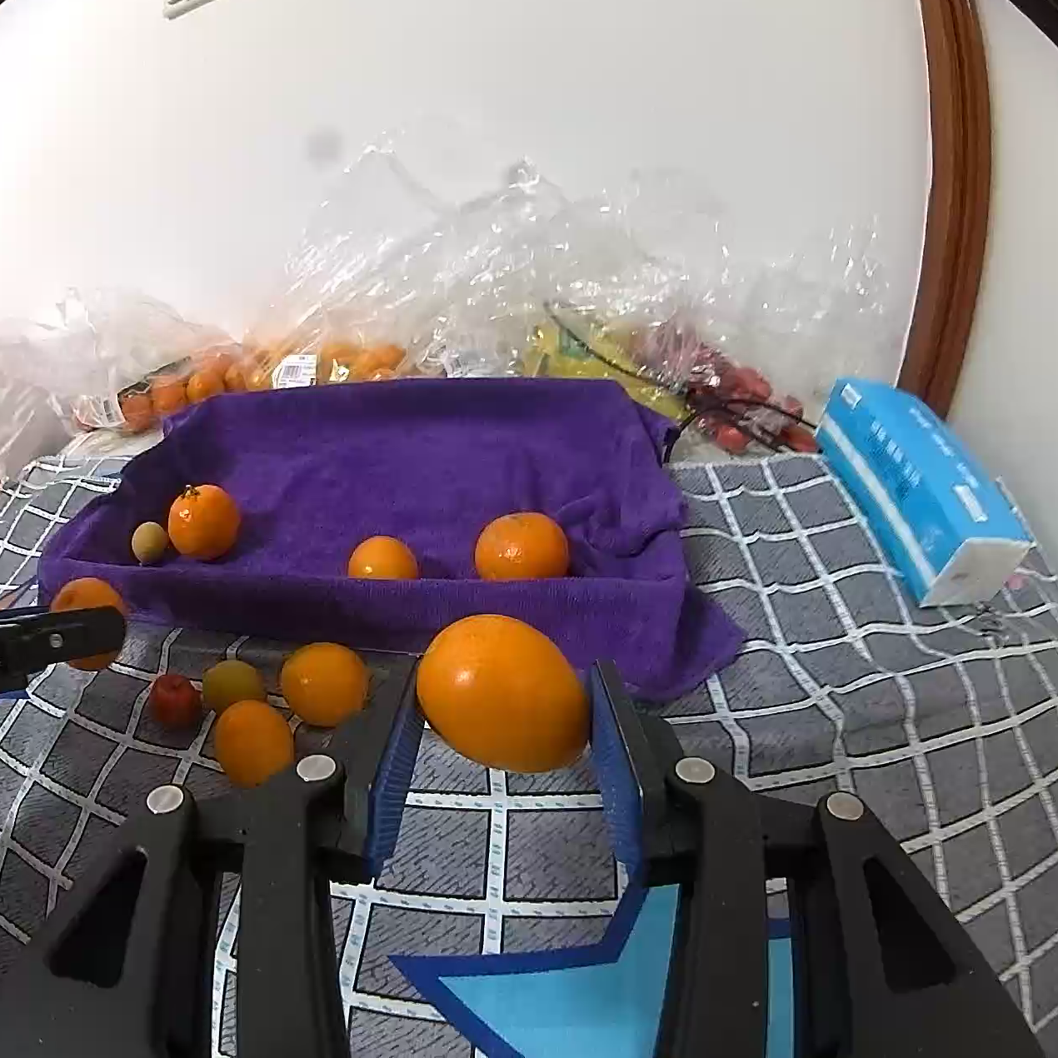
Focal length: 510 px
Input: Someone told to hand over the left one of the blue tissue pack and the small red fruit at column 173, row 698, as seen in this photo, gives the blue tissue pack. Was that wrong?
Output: yes
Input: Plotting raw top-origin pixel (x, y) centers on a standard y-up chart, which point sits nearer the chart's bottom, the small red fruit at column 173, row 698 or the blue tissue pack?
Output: the blue tissue pack
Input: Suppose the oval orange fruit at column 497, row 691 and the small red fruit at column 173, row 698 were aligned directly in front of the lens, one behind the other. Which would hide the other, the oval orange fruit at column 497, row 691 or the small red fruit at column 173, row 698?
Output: the oval orange fruit
